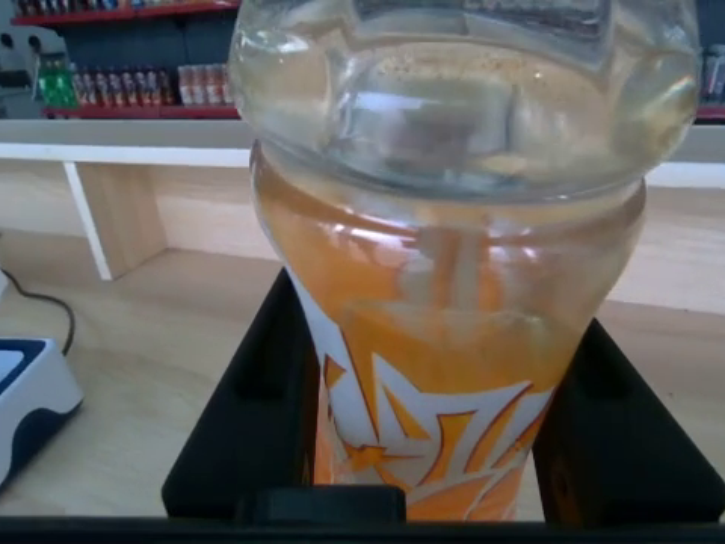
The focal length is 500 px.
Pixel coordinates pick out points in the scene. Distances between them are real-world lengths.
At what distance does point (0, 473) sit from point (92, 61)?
2486 millimetres

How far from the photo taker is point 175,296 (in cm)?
49.7

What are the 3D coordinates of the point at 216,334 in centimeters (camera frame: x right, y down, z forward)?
(-12.5, 5.4, 43.2)

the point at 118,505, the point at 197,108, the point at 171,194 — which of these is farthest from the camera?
the point at 197,108

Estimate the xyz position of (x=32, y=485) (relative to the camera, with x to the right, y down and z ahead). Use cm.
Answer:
(-19.7, 12.8, 30.2)

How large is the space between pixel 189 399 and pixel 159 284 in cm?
20.2

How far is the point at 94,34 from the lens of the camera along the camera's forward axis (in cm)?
224.4

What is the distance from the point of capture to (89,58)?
229.8 centimetres

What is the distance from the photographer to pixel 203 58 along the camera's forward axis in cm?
218.1

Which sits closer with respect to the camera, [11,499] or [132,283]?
[11,499]

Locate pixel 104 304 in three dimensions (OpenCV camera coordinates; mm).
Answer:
(-253, 32, 498)

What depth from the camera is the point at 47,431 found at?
0.334 m

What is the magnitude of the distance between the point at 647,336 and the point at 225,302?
0.372 metres

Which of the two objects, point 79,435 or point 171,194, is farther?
point 171,194

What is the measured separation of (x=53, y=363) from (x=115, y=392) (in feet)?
0.168

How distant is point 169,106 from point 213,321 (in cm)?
203.0

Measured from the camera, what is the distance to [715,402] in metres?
0.318

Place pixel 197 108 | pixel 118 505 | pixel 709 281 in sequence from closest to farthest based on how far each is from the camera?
1. pixel 118 505
2. pixel 709 281
3. pixel 197 108

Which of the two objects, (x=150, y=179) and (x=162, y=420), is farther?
(x=150, y=179)

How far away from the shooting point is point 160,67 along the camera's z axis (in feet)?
7.247

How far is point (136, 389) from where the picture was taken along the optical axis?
1.226ft

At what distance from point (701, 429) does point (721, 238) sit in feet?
0.566

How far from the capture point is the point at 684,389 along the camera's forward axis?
33.1 cm
